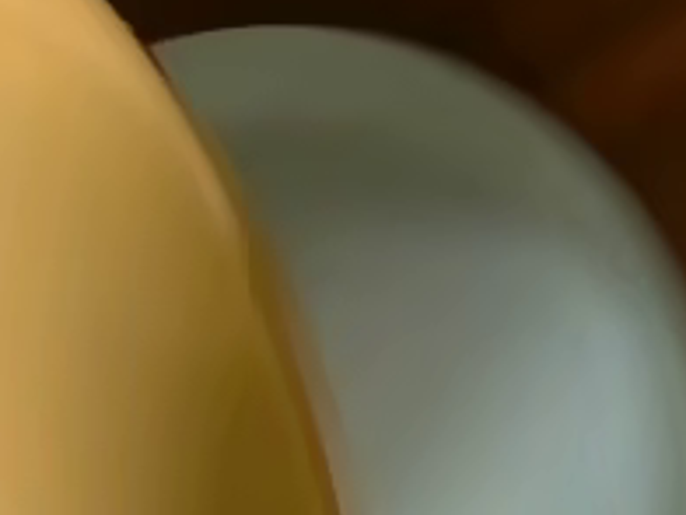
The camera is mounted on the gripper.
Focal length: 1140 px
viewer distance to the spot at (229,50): 0.253 m
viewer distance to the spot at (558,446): 0.220 m
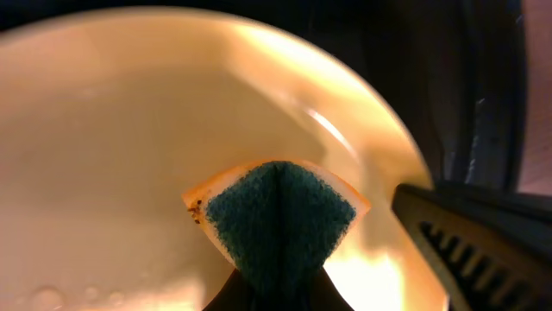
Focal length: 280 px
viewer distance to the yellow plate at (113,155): 0.095 m
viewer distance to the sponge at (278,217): 0.071 m
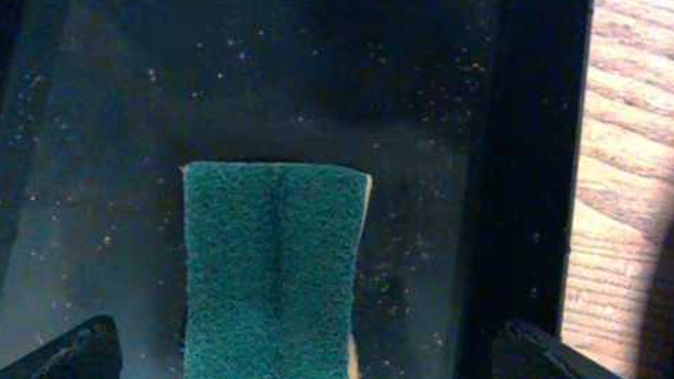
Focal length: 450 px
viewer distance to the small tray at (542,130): 0.135 m
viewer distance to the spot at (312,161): 0.153 m
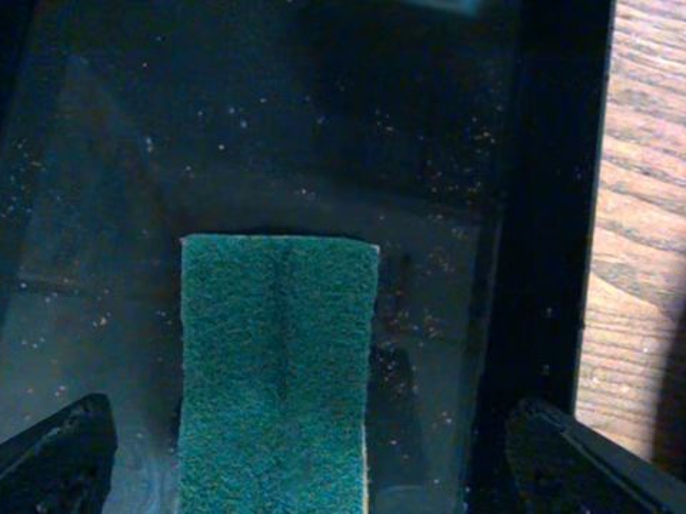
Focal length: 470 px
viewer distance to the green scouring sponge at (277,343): 0.135 m
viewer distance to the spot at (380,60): 0.163 m
